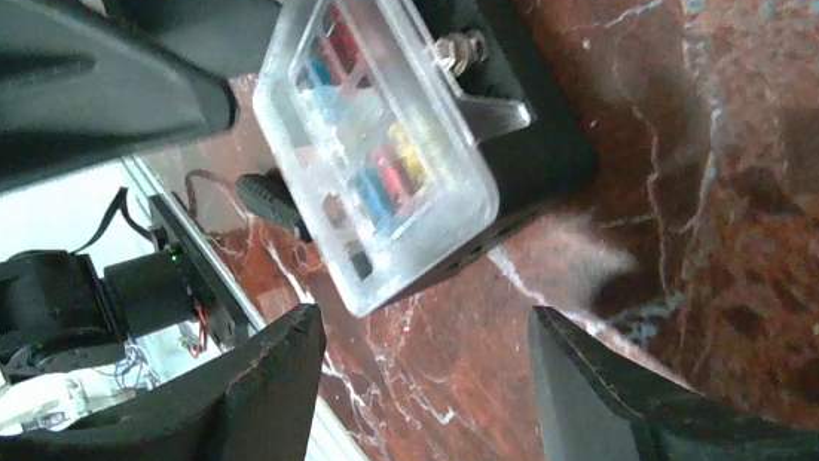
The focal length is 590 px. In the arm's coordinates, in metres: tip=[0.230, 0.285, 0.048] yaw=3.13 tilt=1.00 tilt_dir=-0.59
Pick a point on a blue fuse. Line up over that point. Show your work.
Blue fuse: at (367, 180)
Going straight down, the gripper lands at: (517, 273)
Offset right in the picture ≈ -0.020 m
Offset up in the picture ≈ 0.031 m
Picture right, in the arm's axes = (cos(yaw), sin(yaw)) = (cos(3.13), sin(3.13)) = (-1.000, 0.012)
Picture up, in the arm's axes = (-sin(yaw), cos(yaw)) = (-0.012, -1.000)
Move = offset right * picture right + offset up * picture up = -0.020 * (-1.000, 0.012) + 0.031 * (-0.012, -1.000) = (0.020, -0.031) m
Target = tip + move = (0.230, 0.285) + (0.020, -0.031) = (0.250, 0.254) m
Distance to move = sqrt(0.020^2 + (-0.031)^2) = 0.037 m
Already lined up (within 0.02 m)? 0.037 >= 0.02, so no
